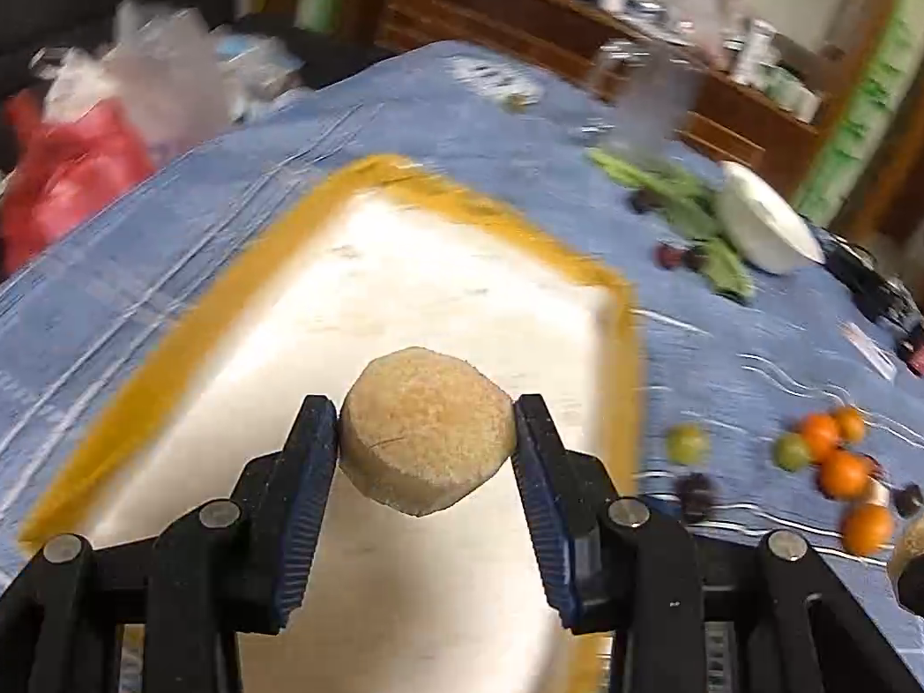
**Determine the physical width of the pale peeled chunk at 424,428. I need it in mm. Format: JSON**
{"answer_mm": 35}

**What's the depth to the green fruit at 689,443, in mm? Format: JSON**
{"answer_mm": 261}

**Is the yellow-rimmed tray nearer to the camera than the pale peeled chunk at 424,428, or the other way round? Format: JSON**
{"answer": "pale peeled chunk"}

**Measure the straight-line distance from the green fruit at 689,443 to the yellow-rimmed tray at 424,651. I need it in mm. Format: JSON**
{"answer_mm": 180}

